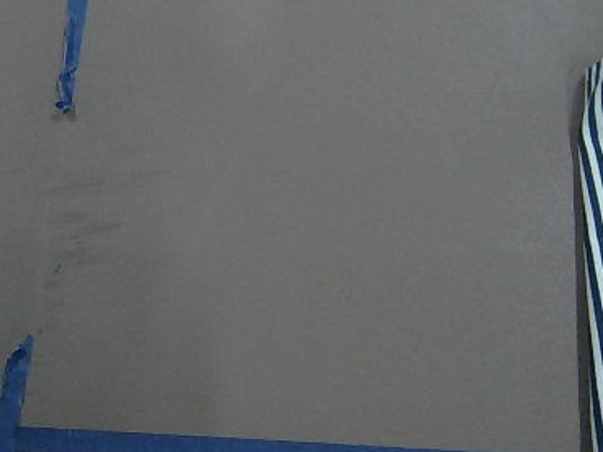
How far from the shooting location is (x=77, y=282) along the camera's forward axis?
0.318m

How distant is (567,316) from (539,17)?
15.3 cm

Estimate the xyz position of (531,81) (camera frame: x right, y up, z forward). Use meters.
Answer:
(0.108, 0.068, 0.369)

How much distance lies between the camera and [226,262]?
32.5cm

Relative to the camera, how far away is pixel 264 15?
0.377 meters

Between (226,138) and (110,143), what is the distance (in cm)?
5.3

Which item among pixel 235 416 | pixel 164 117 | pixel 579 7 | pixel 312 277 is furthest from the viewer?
pixel 579 7

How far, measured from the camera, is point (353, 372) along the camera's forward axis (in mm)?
309

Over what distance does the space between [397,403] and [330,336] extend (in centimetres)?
3.8

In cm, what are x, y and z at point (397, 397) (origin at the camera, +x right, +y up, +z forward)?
(3.9, -6.9, 30.5)

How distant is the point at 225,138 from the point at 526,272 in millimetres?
145

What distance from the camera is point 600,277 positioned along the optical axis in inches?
12.88

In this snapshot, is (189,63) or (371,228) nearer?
(371,228)

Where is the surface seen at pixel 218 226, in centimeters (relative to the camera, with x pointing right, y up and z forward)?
(-3.6, 0.0, 33.2)

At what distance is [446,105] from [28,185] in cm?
19.4

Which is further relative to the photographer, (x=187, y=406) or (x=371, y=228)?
(x=371, y=228)

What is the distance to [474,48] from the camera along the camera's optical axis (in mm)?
375

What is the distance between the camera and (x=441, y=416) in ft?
0.994

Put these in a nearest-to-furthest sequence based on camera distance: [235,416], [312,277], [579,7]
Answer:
[235,416] → [312,277] → [579,7]

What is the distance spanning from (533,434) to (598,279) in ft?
0.240

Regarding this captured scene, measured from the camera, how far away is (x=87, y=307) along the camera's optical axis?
31.4 cm

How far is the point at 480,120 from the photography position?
1.179 ft
